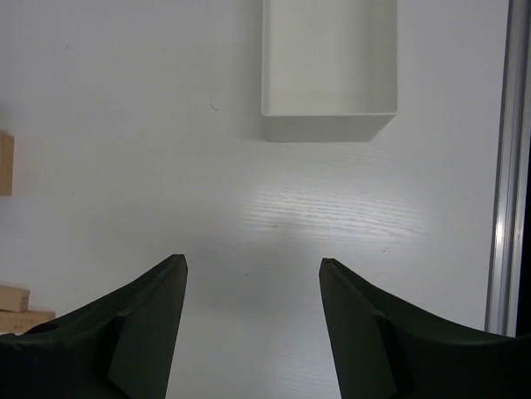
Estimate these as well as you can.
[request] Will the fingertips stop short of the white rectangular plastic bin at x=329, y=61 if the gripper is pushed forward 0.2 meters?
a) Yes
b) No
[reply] a
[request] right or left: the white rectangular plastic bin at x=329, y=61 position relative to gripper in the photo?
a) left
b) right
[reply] b
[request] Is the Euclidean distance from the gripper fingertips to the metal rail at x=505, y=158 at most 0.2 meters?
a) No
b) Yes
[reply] a
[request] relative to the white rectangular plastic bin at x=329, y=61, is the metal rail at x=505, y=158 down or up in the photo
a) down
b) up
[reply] a
